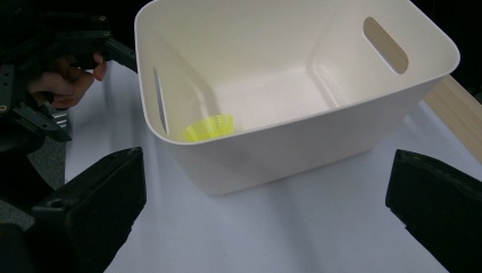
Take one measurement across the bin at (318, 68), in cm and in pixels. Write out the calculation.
Physical size: about 23.4 cm
Opposite edges: (142, 97), (423, 97)
Size in the image = 423 - 142 = 281 px
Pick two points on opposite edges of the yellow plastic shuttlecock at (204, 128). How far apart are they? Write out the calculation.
Physical size: about 6.1 cm
Opposite edges: (183, 134), (233, 122)
Size in the image = sqrt((233 - 183)^2 + (134 - 122)^2) = 51 px
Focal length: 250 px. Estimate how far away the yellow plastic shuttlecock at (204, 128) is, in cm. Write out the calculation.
Depth = focal length * physical size / size in the image = 250 * 6.1 / 51 = 29.9 cm
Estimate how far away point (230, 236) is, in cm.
27.5
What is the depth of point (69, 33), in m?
0.246
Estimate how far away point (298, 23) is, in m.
0.331
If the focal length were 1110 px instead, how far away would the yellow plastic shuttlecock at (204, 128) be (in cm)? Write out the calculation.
Depth = focal length * physical size / size in the image = 1110 * 6.1 / 51 = 132.8 cm
